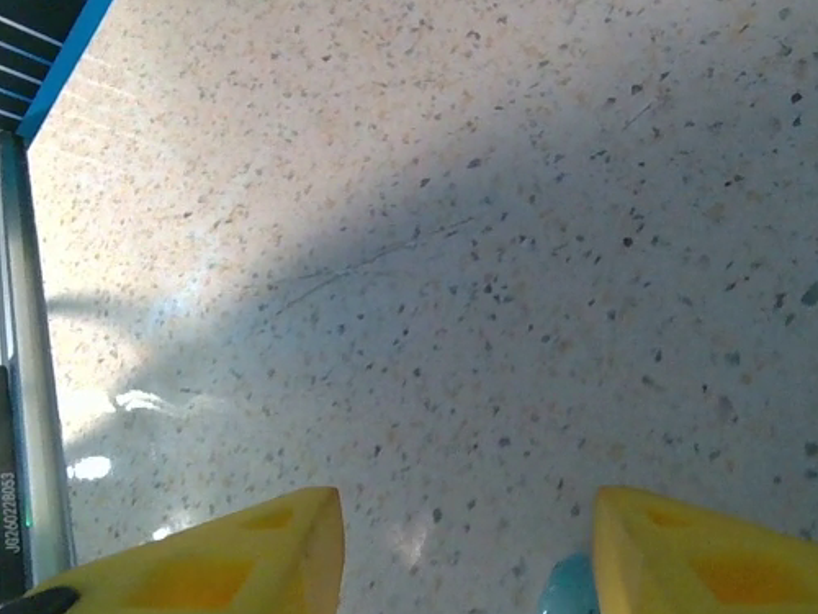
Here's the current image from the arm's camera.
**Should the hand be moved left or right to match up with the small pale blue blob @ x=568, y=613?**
right

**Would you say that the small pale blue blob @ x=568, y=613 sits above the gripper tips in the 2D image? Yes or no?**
no

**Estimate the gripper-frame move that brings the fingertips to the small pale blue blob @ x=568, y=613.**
23 millimetres right, then 55 millimetres down, then 25 millimetres forward

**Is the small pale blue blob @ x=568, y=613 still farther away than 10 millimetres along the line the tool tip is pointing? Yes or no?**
yes

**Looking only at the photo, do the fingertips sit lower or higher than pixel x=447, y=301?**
lower

